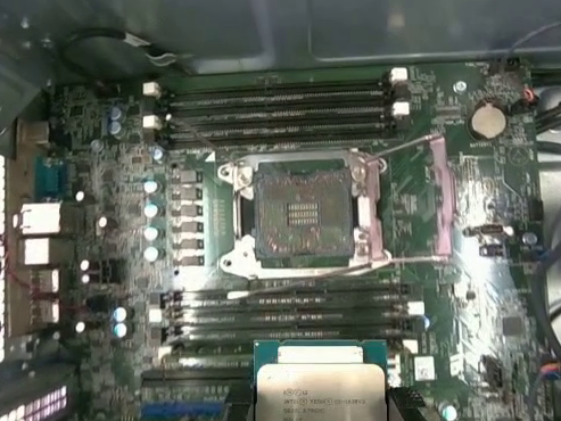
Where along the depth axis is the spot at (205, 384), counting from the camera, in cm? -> 26.5 centimeters
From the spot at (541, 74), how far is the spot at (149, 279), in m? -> 0.284 meters
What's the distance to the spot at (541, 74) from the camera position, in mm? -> 289 millimeters
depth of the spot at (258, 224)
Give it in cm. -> 27.6 centimeters
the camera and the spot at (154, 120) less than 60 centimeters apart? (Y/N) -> Y
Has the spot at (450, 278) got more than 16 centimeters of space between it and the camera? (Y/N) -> Y
